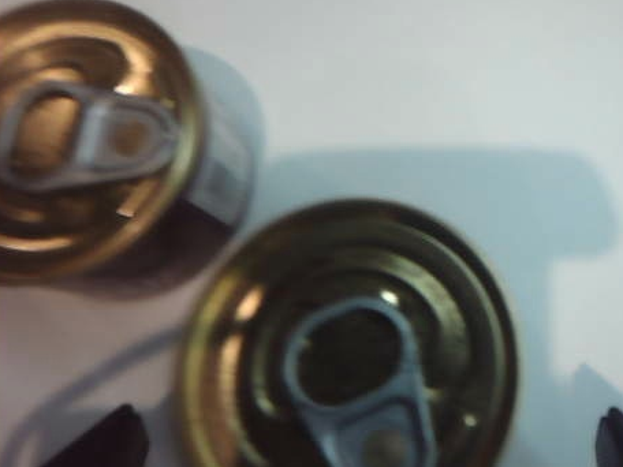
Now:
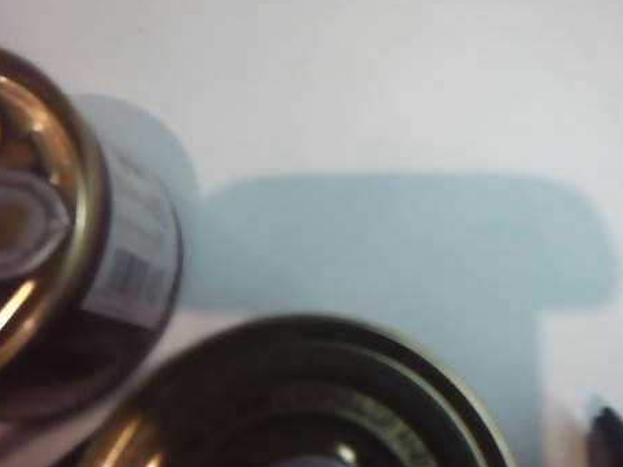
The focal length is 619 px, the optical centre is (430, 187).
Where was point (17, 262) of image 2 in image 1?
[137, 164]
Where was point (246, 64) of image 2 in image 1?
[298, 17]
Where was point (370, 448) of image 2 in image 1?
[406, 293]
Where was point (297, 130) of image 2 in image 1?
[341, 71]
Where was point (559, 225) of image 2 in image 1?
[560, 147]
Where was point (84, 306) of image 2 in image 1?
[188, 198]
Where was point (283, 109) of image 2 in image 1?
[330, 54]
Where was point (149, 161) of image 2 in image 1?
[222, 98]
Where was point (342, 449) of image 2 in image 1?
[386, 294]
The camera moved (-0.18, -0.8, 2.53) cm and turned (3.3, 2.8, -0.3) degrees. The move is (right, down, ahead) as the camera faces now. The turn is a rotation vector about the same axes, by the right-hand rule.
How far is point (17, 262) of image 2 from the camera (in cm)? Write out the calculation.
In image 1: (137, 164)
Lens distortion: small
Corrected for the turn = (137, 164) rotated by (-3.3, -2.8, 0.3) degrees = (99, 198)
Disparity in x = 99 - 17 = 82 px
Pixels from centre = 99 - 430 = -331 px
Depth = (focal length * move right - pixels from centre * move ahead) / disparity = (619 * (-0.18) - (-331) * 2.53) / 82 = (-111.42 - (-837.43)) / 82 = 726.01 / 82 = 8.9 cm
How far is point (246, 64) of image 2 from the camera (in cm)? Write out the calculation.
In image 1: (298, 17)
Lens distortion: small
Corrected for the turn = (298, 17) rotated by (-3.3, -2.8, 0.3) degrees = (269, 52)
Disparity in x = 269 - 246 = 23 px
Pixels from centre = 269 - 430 = -161 px
Depth = (focal length * move right - pixels from centre * move ahead) / disparity = (619 * (-0.18) - (-161) * 2.53) / 23 = (-111.42 - (-407.33)) / 23 = 295.91 / 23 = 12.9 cm
